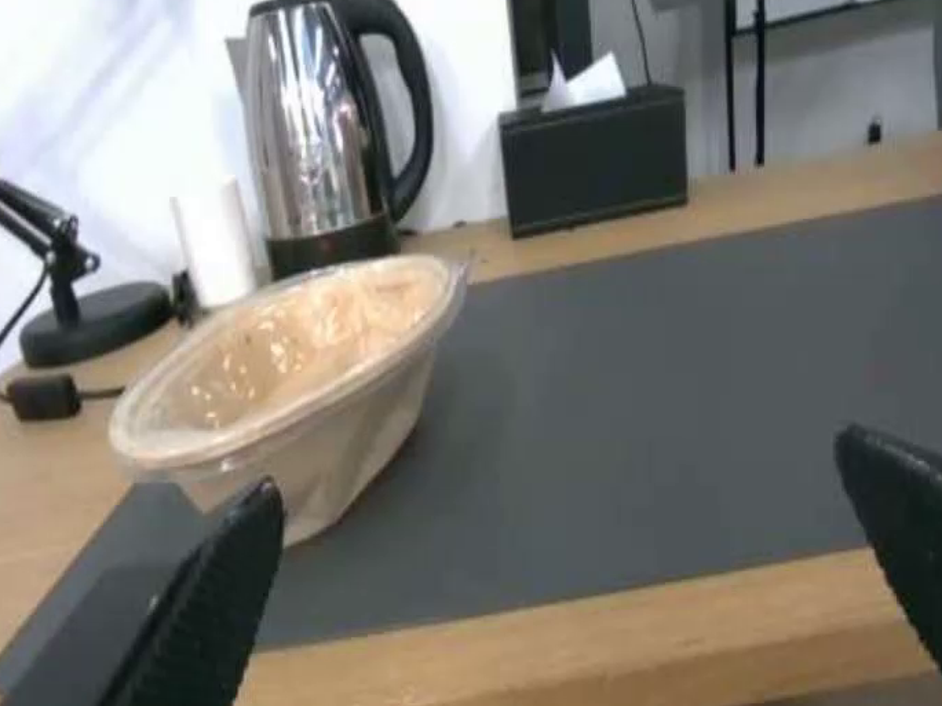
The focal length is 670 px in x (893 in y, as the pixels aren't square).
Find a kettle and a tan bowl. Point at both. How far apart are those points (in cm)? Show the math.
Kettle: pixel (332, 197), depth ~ 71.1 cm
Tan bowl: pixel (328, 417), depth ~ 28.0 cm
Offset in the image plane ~ 20.3 cm
Depth offset = 71.1 - 28.0 = 43.1 cm
Distance = sqrt(offset in the image plane**2 + depth offset**2) = sqrt(20.3**2 + 43.1**2) = 47.6 cm
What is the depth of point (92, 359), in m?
0.659
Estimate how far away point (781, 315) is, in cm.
44.1
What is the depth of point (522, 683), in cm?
22.6
